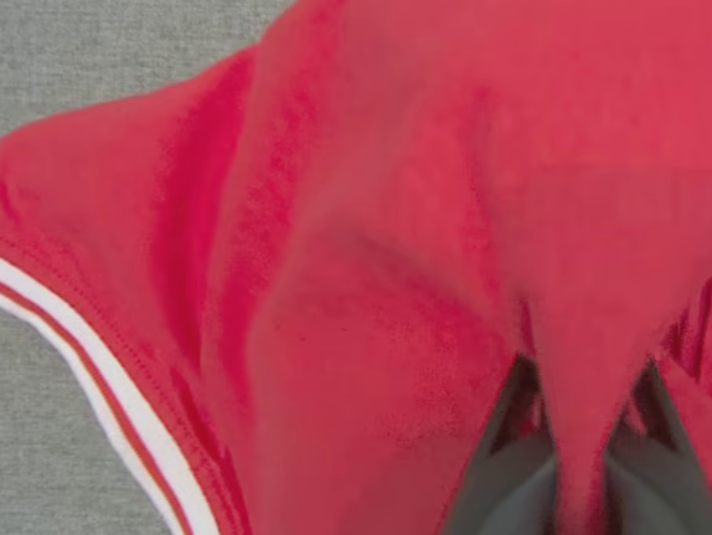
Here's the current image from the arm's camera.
**distance from camera to the surface at [157, 471] in cm?**
23.5

**Camera distance of the surface at [132, 378] in cm?**
22.9

**Tell me the distance from the viewpoint to the surface at [68, 56]. Report lengths in cm.**
24.3

**Has the surface at [172, 371] got more than 11 centimetres of space between it and the camera? True or false?**
true

**What's the distance to the surface at [107, 190] from the camera position in cm?**
21.8

